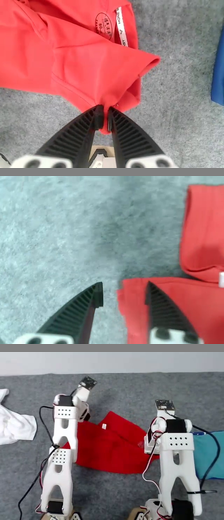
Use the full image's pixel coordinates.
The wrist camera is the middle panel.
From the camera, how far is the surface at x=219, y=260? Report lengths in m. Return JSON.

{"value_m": 0.138}

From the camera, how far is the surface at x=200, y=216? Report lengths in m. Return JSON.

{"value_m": 0.136}

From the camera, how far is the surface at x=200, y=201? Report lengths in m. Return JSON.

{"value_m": 0.133}

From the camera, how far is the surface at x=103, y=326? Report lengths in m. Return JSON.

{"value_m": 0.164}

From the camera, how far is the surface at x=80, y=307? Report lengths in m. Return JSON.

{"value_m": 0.101}

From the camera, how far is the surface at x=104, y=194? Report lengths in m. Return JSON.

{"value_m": 0.152}

